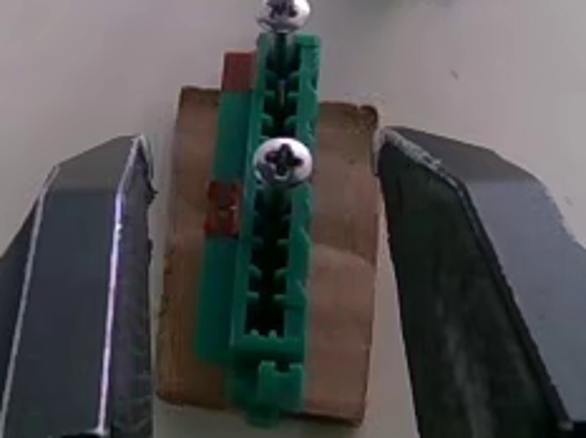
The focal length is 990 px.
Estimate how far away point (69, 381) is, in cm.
6.5
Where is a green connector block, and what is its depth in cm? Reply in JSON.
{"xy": [260, 260], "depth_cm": 10.8}
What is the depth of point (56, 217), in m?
0.08
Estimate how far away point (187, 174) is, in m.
0.13
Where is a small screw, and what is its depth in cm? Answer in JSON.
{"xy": [280, 13], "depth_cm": 11.5}
